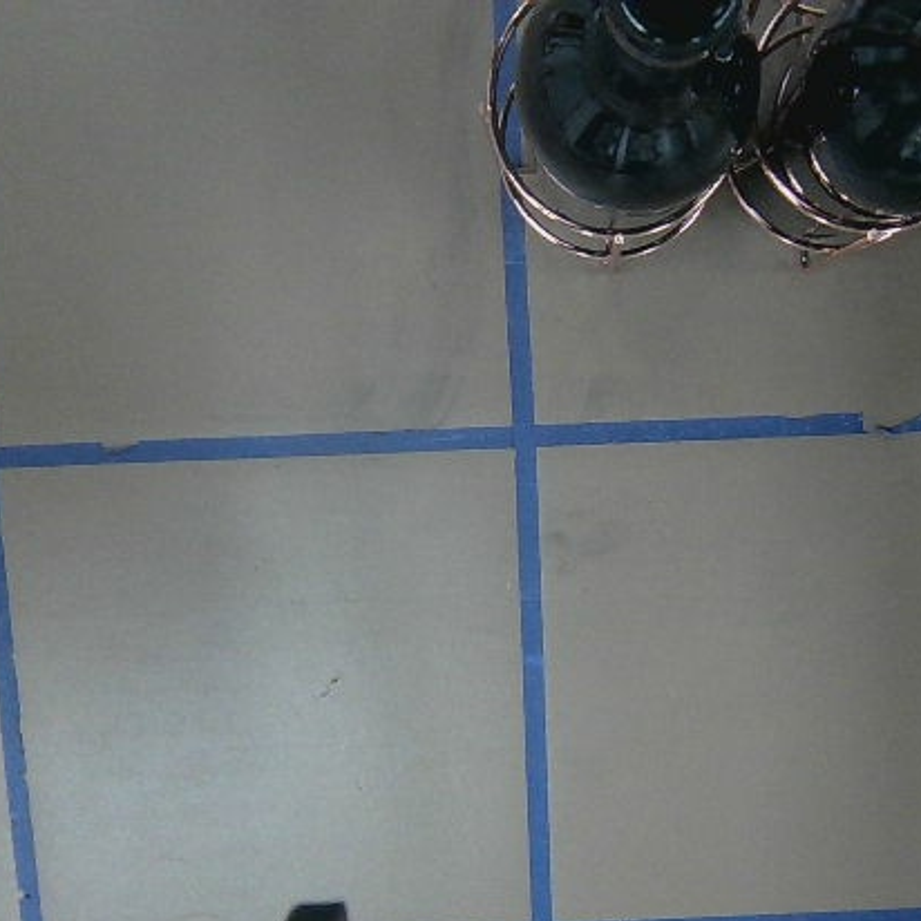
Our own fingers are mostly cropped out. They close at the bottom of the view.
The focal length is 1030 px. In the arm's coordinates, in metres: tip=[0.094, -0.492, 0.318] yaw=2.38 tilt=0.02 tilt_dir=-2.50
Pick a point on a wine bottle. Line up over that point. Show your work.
Wine bottle: at (638, 90)
Going straight down, the gripper lands at: (608, 611)
Error right in the picture ≈ 0.005 m
Error up in the picture ≈ 0.163 m
Picture right, in the arm's axes = (cos(yaw), sin(yaw)) = (cos(2.38), sin(2.38)) = (-0.724, 0.690)
Picture up, in the arm's axes = (-sin(yaw), cos(yaw)) = (-0.690, -0.724)
Move = error right · picture right + error up · picture up = 0.005 · (-0.724, 0.690) + 0.163 · (-0.690, -0.724) = (-0.116, -0.115) m
Goal = tip + move = (0.094, -0.492) + (-0.116, -0.115) = (-0.022, -0.607) m
Distance to move = √((-0.116)² + (-0.115)²) = 0.163 m
Already lined up (within 0.02 m)? 0.163 ≥ 0.02, so no
